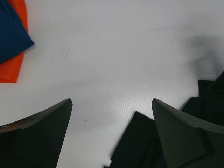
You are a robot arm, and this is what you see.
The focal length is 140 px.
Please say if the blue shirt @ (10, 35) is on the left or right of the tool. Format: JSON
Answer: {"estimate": "left"}
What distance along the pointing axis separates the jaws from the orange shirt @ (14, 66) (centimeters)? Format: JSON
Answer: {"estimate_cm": 18.5}
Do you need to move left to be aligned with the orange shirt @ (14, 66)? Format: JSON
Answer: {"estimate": true}
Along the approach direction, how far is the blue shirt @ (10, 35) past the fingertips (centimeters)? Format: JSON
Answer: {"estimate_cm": 22.2}
